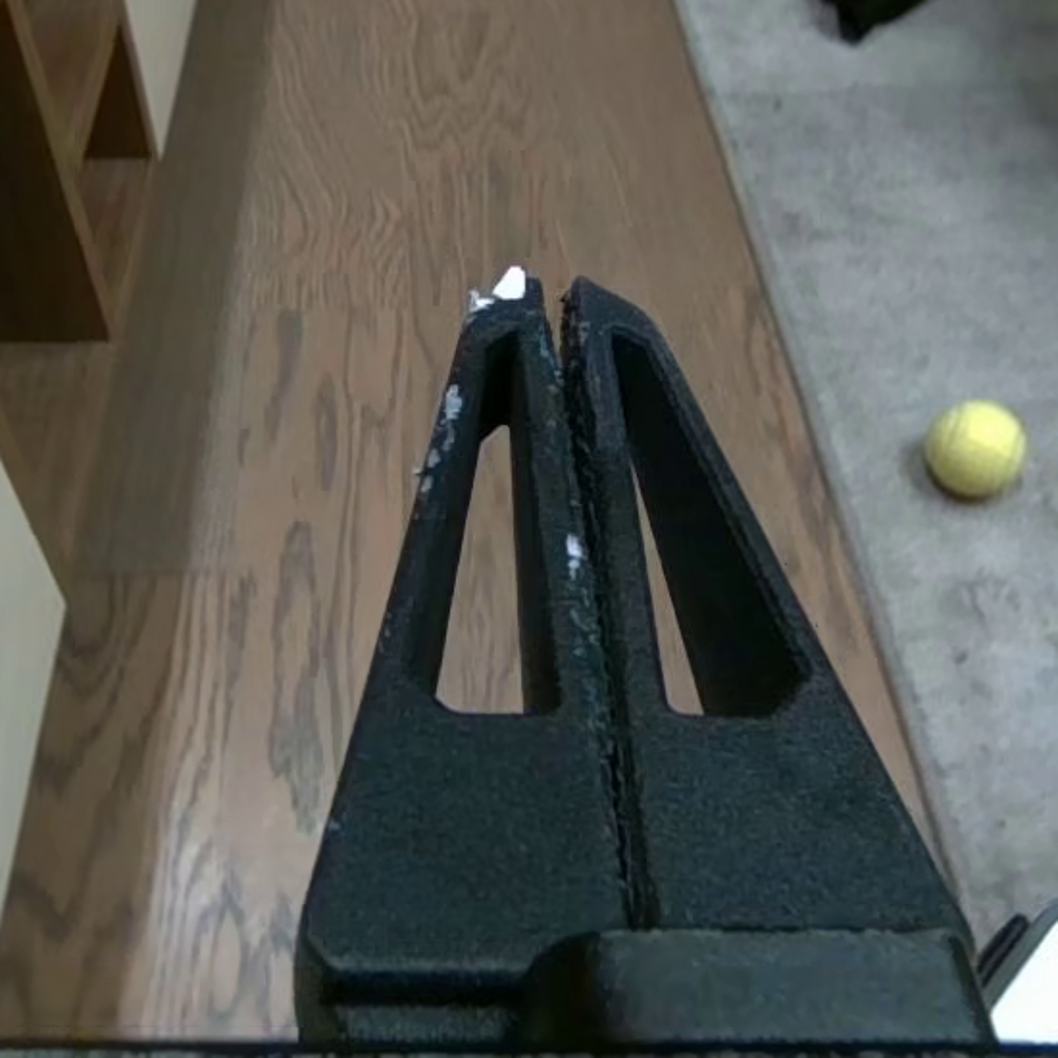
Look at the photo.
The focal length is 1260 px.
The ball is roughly 66 millimeters across.
